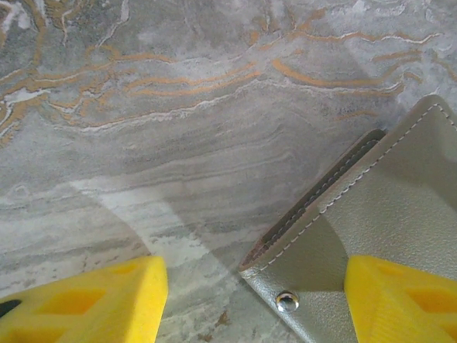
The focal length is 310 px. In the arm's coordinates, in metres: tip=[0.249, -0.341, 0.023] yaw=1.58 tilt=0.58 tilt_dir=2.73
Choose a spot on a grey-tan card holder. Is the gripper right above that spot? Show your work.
Grey-tan card holder: at (407, 199)
Going straight down, the gripper lands at: (255, 271)
Gap right in the image ≈ 0.045 m
Gap up in the image ≈ 0.023 m
Image right, in the arm's axes = (cos(yaw), sin(yaw)) = (cos(1.58), sin(1.58)) = (-0.009, 1.000)
Image up, in the arm's axes = (-sin(yaw), cos(yaw)) = (-1.000, -0.009)
Move = gap right × image right + gap up × image up = 0.045 × (-0.009, 1.000) + 0.023 × (-1.000, -0.009) = (-0.023, 0.045) m
Target = tip + move = (0.249, -0.341) + (-0.023, 0.045) = (0.226, -0.296) m
Length of the move = √((-0.023)² + 0.045²) = 0.051 m
Lined up (within 0.02 m)? 0.051 ≥ 0.02, so no
